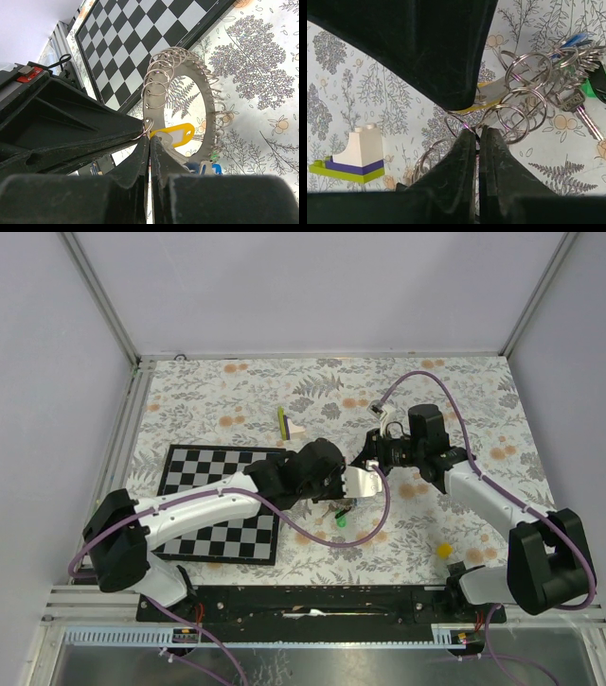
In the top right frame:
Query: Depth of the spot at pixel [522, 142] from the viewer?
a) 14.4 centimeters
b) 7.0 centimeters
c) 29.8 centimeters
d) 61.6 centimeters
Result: c) 29.8 centimeters
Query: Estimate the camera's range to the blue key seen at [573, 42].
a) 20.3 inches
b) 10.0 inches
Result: b) 10.0 inches
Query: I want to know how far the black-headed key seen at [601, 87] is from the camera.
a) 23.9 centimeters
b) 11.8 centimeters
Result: a) 23.9 centimeters
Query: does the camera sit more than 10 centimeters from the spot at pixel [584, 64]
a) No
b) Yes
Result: b) Yes
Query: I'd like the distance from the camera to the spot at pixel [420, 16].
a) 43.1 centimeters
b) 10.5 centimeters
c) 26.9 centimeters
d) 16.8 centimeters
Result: b) 10.5 centimeters
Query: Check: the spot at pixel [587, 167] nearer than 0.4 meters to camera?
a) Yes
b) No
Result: a) Yes
